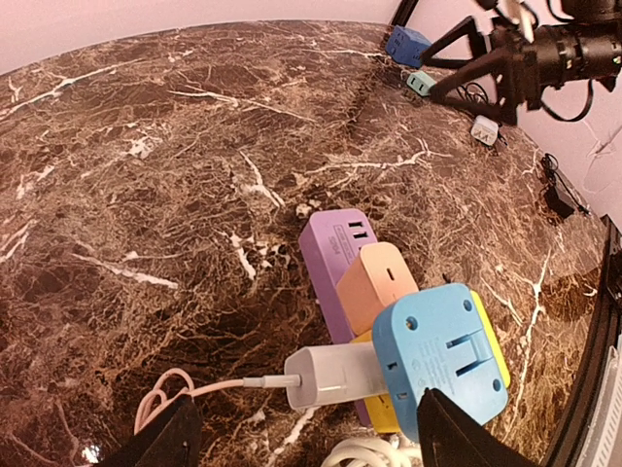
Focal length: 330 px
Is the gripper going to be short of the blue adapter at (431, 341) even after moving 1.6 centimetres in the direction it points?
A) No
B) Yes
=> B
Please report the left/right offset of the blue adapter at (431, 341) from the gripper.
A) left 5 centimetres
B) right 5 centimetres
=> B
In the left-right direction, how far is the purple power strip from the fingers in cm? A rough figure will do.
=> right 2 centimetres
